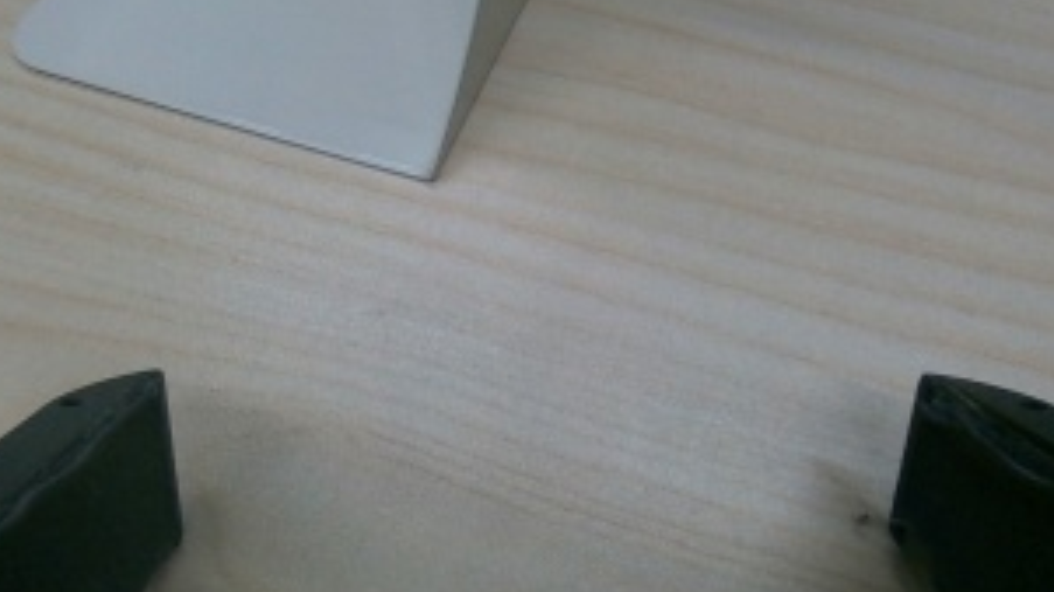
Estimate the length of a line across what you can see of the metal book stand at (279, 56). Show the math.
Real span ≈ 8.7 cm
Edges: (19, 56), (495, 56)
Span in the image = 495 − 19 = 476 px
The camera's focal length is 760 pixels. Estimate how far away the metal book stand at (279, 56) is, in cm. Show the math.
Distance = focal length × real span / span in the image = 760 × 8.7 / 476 = 13.9 cm
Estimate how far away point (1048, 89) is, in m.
0.136
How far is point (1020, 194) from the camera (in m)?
0.125
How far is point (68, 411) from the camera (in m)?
0.072
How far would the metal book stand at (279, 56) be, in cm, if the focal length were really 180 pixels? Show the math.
Distance = focal length × real span / span in the image = 180 × 8.7 / 476 = 3.3 cm
